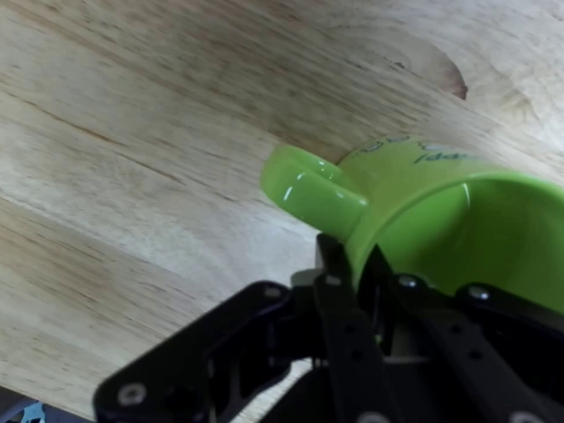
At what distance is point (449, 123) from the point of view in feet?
0.725

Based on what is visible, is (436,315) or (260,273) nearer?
(436,315)

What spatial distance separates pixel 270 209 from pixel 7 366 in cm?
19.4

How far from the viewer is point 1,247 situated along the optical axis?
0.239 m

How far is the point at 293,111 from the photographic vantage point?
21.8 centimetres

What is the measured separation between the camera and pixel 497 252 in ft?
0.664

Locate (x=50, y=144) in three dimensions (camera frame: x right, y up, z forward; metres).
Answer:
(-0.121, 0.035, 0.222)

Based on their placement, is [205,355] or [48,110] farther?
[48,110]

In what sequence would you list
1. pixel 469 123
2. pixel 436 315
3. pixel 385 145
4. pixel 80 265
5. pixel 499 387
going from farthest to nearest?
pixel 80 265 → pixel 469 123 → pixel 385 145 → pixel 436 315 → pixel 499 387

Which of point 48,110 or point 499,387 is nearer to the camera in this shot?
point 499,387

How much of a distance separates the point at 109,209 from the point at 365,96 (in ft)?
0.484

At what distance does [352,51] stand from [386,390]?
0.173 metres

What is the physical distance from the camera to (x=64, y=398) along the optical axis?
0.271m

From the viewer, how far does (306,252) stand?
0.241m

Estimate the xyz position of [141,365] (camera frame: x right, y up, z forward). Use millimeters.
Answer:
(-30, -33, 92)

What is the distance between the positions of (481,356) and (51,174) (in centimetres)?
22.0

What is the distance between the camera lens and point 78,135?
221mm

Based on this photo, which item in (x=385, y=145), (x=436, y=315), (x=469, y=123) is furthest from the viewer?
(x=469, y=123)

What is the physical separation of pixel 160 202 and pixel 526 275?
178 millimetres

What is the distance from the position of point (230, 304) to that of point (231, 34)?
0.144 m

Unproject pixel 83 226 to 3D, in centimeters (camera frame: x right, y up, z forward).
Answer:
(-11.0, -0.8, 23.6)

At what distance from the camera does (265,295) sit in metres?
0.118

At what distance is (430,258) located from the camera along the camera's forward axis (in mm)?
231
